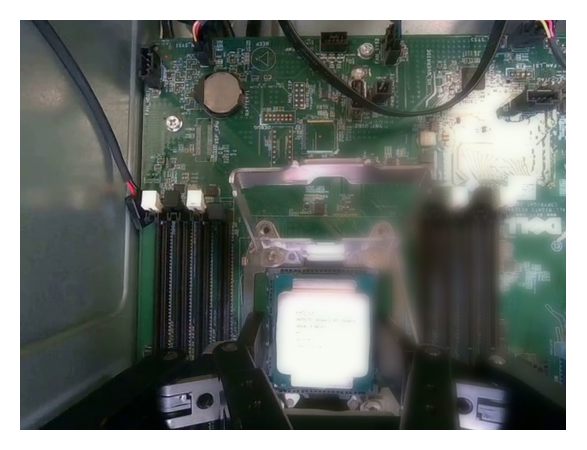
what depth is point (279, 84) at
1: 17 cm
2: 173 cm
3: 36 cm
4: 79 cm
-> 1
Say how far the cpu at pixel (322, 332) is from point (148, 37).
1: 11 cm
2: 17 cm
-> 2
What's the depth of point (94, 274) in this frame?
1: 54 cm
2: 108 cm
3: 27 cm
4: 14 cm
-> 4
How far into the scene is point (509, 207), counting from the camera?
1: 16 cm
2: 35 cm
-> 1
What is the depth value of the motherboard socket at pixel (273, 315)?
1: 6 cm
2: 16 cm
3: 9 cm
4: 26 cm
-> 2
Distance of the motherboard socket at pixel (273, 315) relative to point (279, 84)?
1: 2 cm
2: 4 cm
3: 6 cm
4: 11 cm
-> 4
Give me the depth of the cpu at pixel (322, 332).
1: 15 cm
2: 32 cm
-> 1
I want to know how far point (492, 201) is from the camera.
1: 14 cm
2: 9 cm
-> 1
